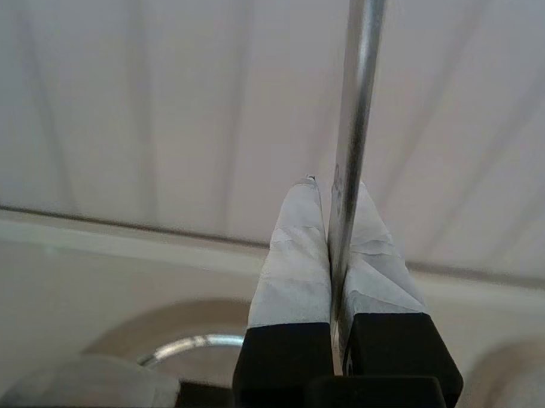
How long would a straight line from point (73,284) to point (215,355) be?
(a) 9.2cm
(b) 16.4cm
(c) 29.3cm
(b) 16.4cm
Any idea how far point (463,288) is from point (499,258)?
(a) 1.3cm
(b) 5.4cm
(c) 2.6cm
(b) 5.4cm
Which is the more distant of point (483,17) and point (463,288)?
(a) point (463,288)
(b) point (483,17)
(a) point (463,288)
